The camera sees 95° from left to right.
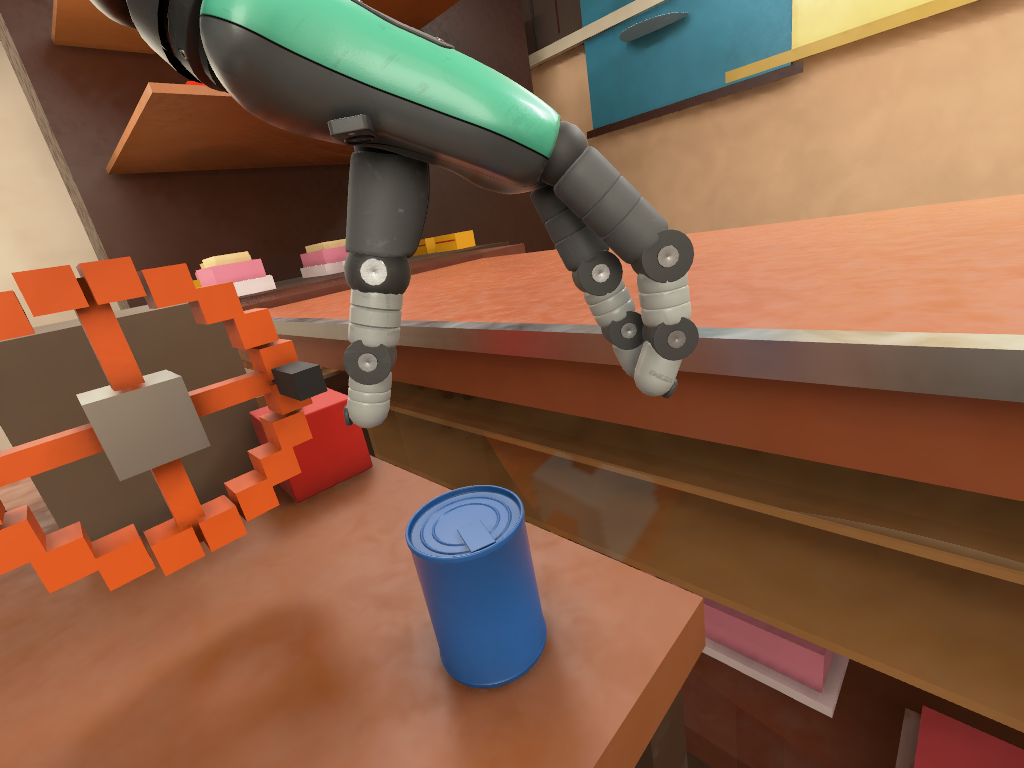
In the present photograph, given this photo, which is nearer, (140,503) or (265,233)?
(140,503)

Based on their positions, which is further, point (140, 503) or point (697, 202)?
point (697, 202)

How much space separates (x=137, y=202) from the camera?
2.600m

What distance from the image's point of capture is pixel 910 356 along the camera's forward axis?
0.284 m

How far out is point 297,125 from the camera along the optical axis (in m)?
0.176

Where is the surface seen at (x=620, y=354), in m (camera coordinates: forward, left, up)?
(0.238, -0.056, 0.015)

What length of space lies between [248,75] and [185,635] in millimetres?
374

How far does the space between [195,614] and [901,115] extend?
15.414ft

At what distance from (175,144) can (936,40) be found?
4.616 meters

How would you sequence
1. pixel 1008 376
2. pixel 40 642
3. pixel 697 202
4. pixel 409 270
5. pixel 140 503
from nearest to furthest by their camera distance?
pixel 409 270, pixel 1008 376, pixel 40 642, pixel 140 503, pixel 697 202

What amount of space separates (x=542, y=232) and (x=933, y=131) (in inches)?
123.60

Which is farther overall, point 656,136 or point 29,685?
point 656,136

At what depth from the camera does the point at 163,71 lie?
261.9 cm

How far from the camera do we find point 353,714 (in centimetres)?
25.9

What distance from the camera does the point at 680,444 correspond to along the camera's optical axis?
806mm

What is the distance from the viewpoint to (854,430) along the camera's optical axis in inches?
14.33

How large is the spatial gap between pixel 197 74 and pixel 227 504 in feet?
0.927

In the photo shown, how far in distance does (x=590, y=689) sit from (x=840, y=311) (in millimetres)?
477

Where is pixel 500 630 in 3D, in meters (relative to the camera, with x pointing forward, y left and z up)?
(0.250, 0.006, -0.132)

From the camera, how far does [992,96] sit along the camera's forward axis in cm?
299.2

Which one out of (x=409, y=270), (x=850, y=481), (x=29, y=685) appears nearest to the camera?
(x=409, y=270)

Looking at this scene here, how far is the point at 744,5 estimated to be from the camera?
3596mm

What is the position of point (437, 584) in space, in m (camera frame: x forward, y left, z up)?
(0.242, 0.039, -0.104)
